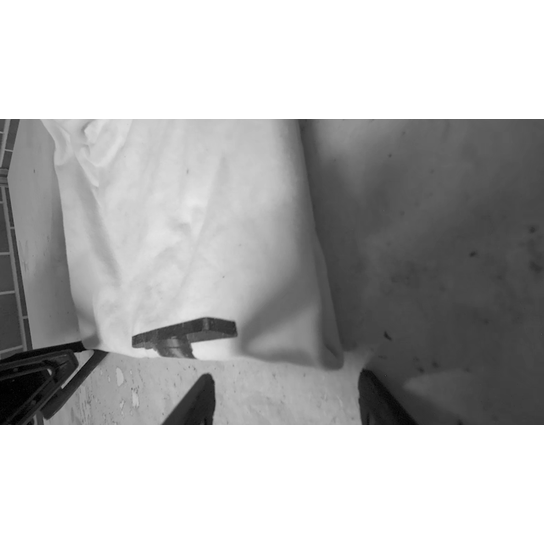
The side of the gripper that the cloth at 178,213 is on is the left.
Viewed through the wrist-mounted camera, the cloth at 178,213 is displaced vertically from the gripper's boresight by 4.4 centimeters up.
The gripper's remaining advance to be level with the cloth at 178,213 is 6.6 centimeters.
